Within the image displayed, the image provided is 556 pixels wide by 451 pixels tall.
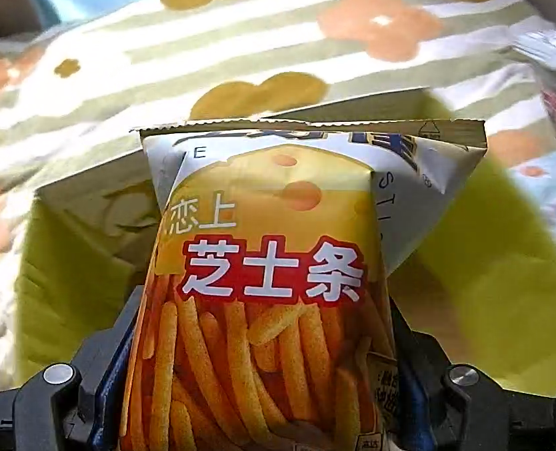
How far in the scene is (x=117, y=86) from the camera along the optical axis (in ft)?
2.653

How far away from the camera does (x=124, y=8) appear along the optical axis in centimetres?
97.0

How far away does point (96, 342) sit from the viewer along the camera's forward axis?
0.084 metres

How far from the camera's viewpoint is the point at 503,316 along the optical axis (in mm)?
267

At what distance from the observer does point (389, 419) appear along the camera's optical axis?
7.2cm

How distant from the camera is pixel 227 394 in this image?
69mm

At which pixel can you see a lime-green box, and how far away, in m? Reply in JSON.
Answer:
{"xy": [497, 251], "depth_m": 0.271}

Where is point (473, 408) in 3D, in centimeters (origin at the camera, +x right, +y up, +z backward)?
(3.7, -3.5, -6.5)

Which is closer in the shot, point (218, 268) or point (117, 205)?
point (218, 268)

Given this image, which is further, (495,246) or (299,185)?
(495,246)

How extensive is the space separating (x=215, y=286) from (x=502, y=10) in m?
1.128

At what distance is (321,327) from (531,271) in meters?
0.237

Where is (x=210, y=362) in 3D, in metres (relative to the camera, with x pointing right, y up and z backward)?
(-0.012, -0.025, -0.072)

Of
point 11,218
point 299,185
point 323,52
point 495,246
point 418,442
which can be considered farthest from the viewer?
point 323,52

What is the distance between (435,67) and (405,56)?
74mm

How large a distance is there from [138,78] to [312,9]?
1.494 feet

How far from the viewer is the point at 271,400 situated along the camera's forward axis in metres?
0.067

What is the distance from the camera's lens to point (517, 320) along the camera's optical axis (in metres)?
0.253

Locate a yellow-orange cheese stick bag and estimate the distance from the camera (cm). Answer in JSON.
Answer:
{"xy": [263, 264], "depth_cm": 8.0}
